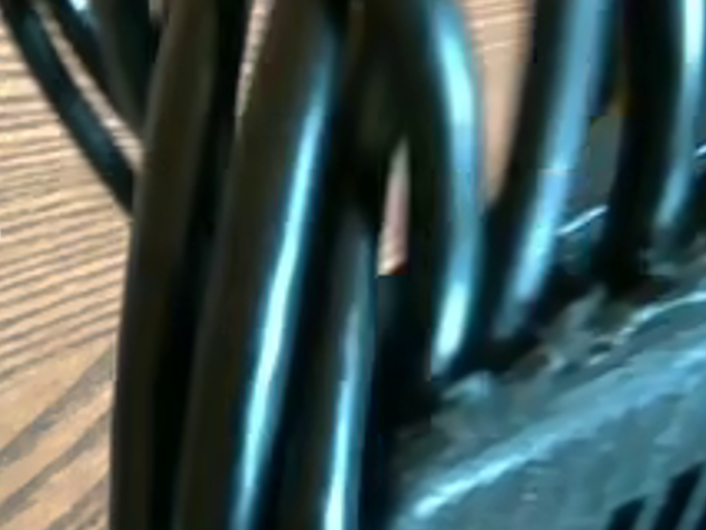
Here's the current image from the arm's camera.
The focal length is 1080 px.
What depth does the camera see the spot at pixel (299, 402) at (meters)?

0.06 meters

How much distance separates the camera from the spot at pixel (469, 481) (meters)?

0.07 meters

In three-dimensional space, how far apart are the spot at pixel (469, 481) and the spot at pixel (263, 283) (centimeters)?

2 centimeters

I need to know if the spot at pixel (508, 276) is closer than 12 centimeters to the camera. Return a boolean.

True

